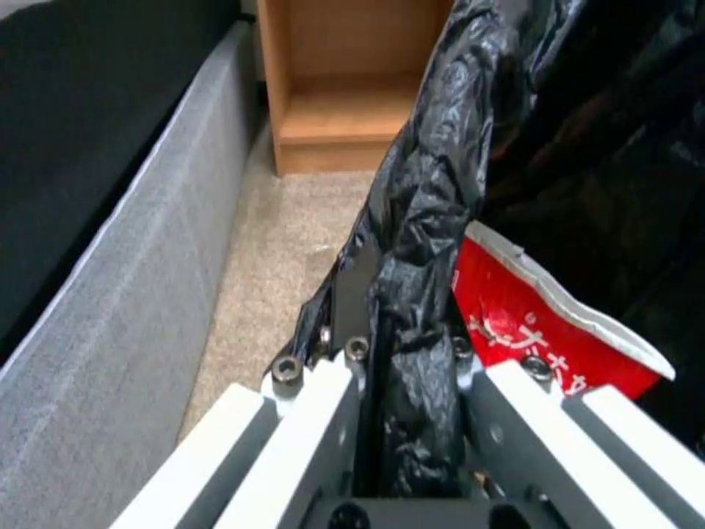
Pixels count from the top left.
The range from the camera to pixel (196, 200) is 456 millimetres.
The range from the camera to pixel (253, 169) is 775 millimetres.
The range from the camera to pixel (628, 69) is 175 millimetres.
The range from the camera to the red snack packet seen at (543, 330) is 231 millimetres.
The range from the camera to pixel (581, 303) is 235 millimetres.
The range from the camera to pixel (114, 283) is 301 millimetres.
